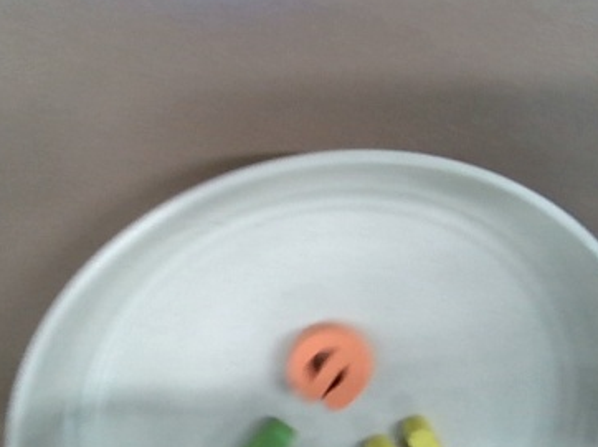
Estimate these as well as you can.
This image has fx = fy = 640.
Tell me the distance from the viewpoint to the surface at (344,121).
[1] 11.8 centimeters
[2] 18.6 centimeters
2
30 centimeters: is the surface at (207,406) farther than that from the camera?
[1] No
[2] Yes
1
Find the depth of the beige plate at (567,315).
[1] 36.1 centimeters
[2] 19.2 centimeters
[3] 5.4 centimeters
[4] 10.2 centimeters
2
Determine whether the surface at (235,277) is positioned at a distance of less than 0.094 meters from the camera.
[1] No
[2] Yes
1
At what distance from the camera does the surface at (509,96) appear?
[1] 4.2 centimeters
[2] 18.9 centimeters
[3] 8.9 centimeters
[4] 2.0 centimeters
2
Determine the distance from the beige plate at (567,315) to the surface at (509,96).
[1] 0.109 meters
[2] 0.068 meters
2
